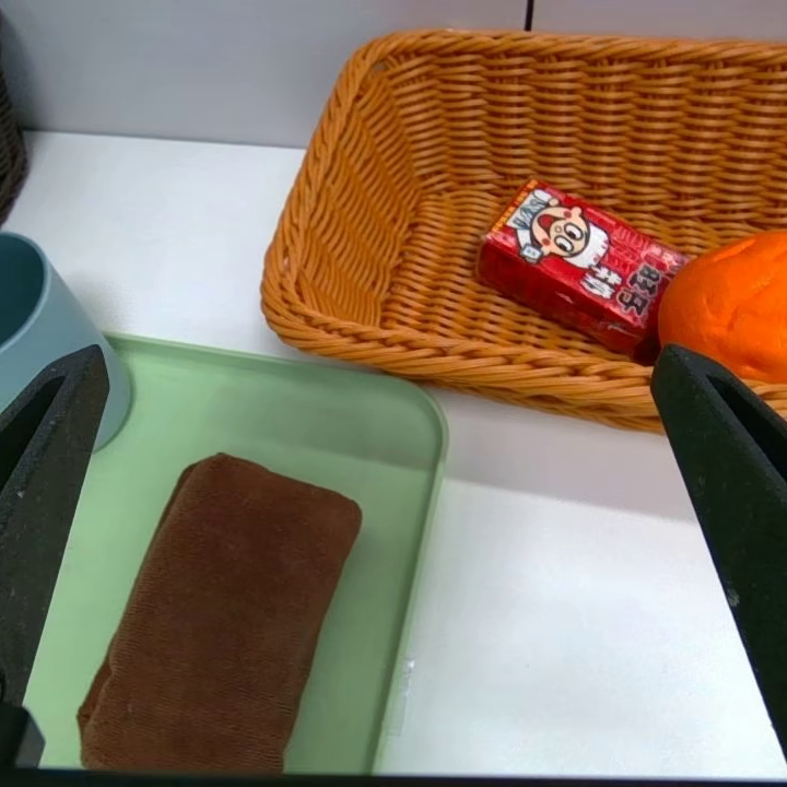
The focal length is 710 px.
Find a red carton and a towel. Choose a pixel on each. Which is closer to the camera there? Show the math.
Red carton: pixel (570, 260), depth: about 33.4 cm
Towel: pixel (191, 703), depth: about 25.1 cm
Comparison: 25.1 < 33.4
Closer: towel
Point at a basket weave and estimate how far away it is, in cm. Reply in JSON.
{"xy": [726, 138], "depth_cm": 34.6}
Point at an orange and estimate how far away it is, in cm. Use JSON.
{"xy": [770, 304], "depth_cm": 26.2}
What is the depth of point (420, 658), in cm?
30.1
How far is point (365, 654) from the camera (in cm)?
30.3
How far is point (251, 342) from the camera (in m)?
0.39
